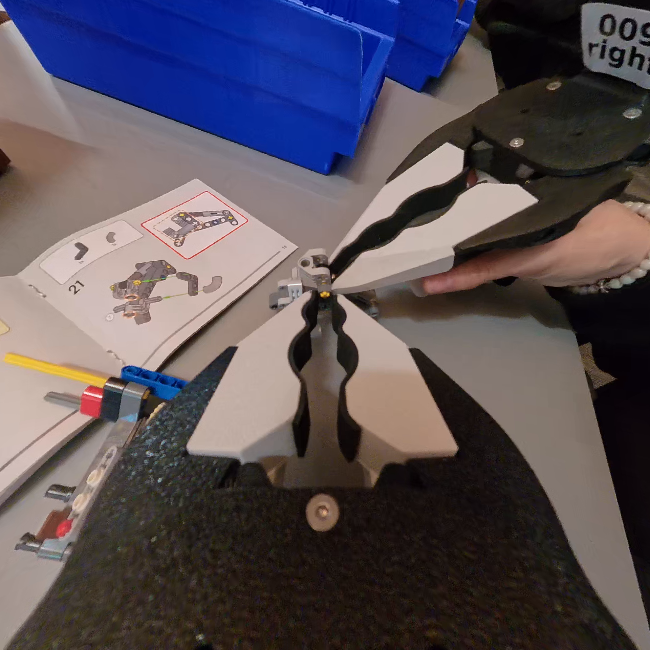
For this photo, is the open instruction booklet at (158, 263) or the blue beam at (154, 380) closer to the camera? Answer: The blue beam.
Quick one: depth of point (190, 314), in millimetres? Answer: About 165 mm.
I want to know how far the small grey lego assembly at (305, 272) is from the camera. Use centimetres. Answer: About 14.2 cm.
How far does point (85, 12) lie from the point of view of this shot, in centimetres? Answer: About 19.3 cm.
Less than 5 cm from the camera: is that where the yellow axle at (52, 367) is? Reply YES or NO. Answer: NO.
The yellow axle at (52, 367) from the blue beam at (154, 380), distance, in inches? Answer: About 1.5 in.
